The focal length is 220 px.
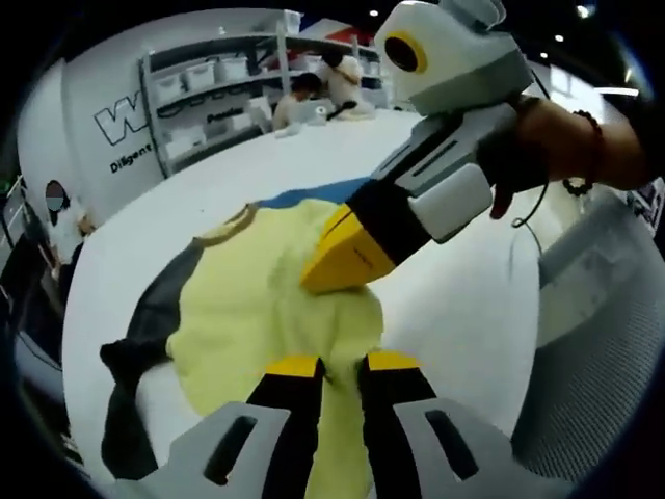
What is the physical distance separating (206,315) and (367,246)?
0.691ft

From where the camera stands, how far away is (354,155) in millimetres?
579

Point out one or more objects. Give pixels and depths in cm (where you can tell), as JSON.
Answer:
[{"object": "tan collar", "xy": [234, 224], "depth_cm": 34.5}, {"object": "bead bracelet", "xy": [591, 133]}, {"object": "pale yellow garment", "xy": [260, 301], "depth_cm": 22.0}, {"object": "white table", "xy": [457, 312], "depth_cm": 19.5}, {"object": "dark grey sleeve", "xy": [156, 312], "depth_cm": 20.8}]

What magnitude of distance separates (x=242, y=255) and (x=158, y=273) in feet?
0.540

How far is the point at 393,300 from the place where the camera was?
215mm

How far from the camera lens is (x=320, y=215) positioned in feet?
1.076

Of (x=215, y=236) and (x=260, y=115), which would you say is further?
(x=260, y=115)

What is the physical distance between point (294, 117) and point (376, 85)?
3540mm

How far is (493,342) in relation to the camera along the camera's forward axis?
6.33 inches

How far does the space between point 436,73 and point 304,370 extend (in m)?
0.150

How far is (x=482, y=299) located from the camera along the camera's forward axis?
0.200 m

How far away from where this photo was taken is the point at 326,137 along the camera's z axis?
79.8cm

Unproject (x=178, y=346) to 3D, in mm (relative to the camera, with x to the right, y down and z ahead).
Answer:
(-161, 99, 165)

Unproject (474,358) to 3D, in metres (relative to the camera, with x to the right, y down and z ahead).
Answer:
(0.125, 0.099, 0.155)

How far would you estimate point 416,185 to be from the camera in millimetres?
78

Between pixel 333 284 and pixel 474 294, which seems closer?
pixel 333 284

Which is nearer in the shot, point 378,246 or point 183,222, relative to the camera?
point 378,246

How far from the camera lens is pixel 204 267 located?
0.881 ft
